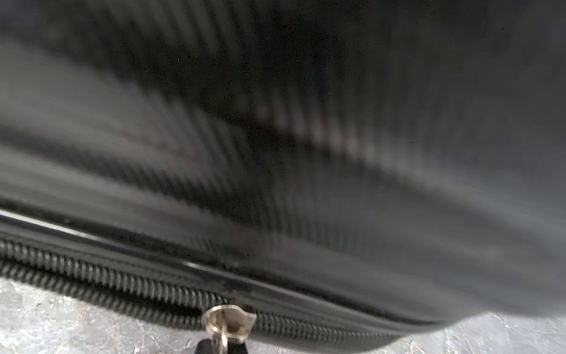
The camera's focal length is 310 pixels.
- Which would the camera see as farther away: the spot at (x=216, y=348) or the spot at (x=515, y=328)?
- The spot at (x=515, y=328).
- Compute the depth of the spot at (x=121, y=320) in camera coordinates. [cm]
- Around 15.6 centimetres.
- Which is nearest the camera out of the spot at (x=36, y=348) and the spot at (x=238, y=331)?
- The spot at (x=238, y=331).
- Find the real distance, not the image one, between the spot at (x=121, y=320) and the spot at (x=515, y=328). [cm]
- Around 31.6 centimetres.
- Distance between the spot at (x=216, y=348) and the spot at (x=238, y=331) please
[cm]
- Around 0.9 centimetres.
